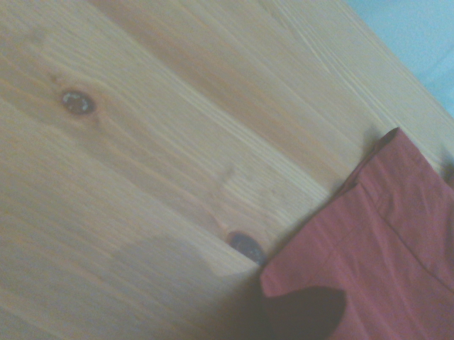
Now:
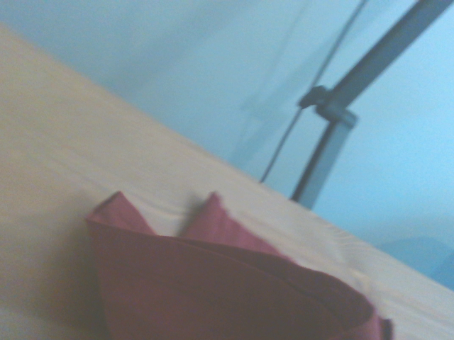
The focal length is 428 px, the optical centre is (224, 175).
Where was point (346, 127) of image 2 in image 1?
out of view
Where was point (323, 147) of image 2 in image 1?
out of view
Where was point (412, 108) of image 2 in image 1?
out of view
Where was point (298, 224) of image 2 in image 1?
out of view
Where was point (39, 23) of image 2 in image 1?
out of view
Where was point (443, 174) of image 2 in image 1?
out of view
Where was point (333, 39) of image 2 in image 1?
out of view
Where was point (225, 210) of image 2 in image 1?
out of view
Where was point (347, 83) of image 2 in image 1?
out of view
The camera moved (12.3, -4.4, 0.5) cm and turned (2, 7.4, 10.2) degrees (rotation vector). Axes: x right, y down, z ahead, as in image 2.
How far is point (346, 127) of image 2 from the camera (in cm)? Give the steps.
In image 1: out of view, so can't triangulate
Depth ≈ 58.0 cm
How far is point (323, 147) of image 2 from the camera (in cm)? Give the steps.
In image 1: out of view, so can't triangulate
Depth ≈ 55.0 cm
